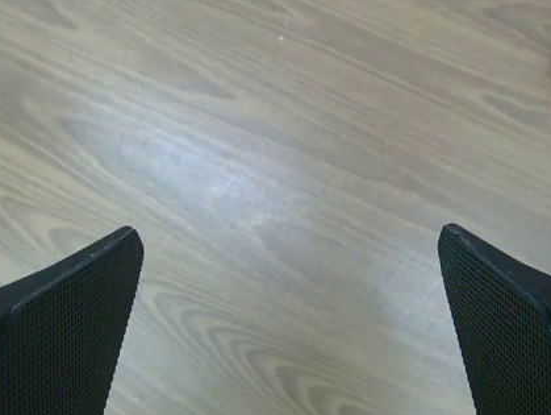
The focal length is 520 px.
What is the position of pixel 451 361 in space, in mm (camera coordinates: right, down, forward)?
(100, 87, 294)

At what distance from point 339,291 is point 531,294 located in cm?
22.3

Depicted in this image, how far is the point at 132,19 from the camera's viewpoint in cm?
37.1

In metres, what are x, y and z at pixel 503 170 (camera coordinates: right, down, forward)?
(0.141, -0.023, 0.310)

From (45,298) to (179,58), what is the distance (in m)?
0.286

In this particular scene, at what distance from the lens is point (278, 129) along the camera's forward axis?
1.108 feet

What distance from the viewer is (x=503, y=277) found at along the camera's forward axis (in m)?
0.101

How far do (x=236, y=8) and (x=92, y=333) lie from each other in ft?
0.963

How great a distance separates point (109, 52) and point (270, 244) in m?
0.182

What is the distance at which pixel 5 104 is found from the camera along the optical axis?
373 mm

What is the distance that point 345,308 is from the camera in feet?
1.014

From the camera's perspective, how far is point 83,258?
123 mm

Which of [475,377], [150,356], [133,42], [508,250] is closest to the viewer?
[475,377]

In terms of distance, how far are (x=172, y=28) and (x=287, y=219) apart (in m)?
0.162

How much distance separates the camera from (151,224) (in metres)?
0.338

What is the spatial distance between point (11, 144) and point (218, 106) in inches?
5.84

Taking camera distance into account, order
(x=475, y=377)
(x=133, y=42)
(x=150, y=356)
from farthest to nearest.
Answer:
(x=133, y=42) > (x=150, y=356) > (x=475, y=377)

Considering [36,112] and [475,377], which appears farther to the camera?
[36,112]

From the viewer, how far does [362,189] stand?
321 mm

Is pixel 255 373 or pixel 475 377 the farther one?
pixel 255 373

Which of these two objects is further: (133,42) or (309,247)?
(133,42)

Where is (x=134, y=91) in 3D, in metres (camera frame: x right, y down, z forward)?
(-0.097, -0.080, 0.359)

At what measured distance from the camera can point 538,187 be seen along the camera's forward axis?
0.305 meters
